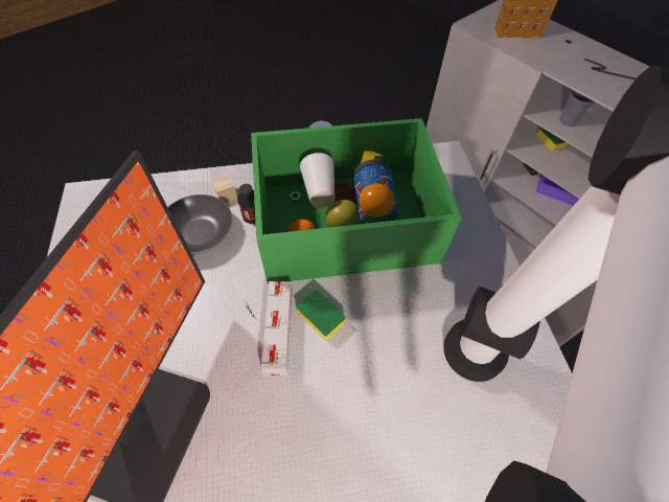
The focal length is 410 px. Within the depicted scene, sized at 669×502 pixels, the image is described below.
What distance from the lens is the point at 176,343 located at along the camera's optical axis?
835 mm

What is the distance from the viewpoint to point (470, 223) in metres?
1.015

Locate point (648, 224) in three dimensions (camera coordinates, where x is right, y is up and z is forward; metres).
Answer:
(0.196, 0.017, 0.256)

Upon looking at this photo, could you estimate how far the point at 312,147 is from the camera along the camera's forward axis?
0.982 metres

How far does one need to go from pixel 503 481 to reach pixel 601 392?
74 mm

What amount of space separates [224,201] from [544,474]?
94.2 cm

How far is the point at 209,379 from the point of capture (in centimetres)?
79.7

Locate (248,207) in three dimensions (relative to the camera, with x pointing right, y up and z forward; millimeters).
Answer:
(-200, 101, 953)

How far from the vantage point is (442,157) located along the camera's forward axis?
1140 millimetres

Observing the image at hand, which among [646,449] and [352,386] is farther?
[352,386]

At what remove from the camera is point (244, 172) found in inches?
43.26

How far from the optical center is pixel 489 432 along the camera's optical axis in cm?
75.1

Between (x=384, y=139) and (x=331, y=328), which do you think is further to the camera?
(x=384, y=139)

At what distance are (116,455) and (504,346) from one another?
0.687m

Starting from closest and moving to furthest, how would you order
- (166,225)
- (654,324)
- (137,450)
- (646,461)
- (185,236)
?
(646,461), (654,324), (166,225), (137,450), (185,236)

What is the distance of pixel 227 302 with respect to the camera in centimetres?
88.7

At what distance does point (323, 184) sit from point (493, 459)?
0.630 metres
